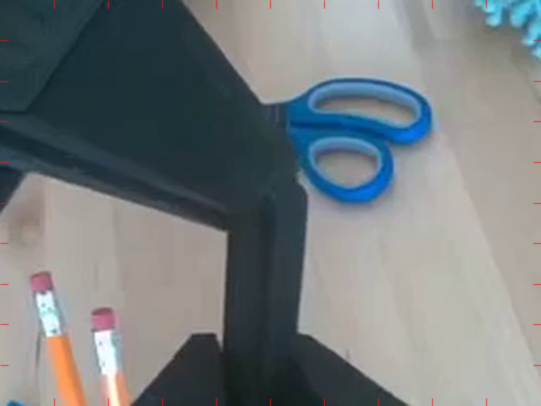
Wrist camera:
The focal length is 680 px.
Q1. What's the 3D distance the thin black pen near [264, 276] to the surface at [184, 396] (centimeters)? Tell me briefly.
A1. Somewhere around 2.8 centimeters.

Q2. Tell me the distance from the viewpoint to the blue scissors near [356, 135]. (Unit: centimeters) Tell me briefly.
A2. Around 37.5 centimeters.

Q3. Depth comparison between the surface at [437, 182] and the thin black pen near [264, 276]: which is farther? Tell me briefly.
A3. Looks like the surface at [437, 182].

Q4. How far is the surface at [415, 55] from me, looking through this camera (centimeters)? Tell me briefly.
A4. Depth: 40.4 centimeters.

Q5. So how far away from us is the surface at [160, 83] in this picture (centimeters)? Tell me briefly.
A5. Estimated at 10.1 centimeters.

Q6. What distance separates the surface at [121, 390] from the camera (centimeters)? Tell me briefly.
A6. Depth: 21.0 centimeters.

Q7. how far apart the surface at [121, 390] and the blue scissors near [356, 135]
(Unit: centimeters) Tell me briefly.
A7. About 21.1 centimeters, straight-line.

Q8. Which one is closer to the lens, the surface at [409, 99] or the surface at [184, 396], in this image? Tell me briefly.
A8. The surface at [184, 396] is nearer the lens.

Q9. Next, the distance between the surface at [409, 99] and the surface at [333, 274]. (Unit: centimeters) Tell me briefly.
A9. I get 10.4 centimeters.

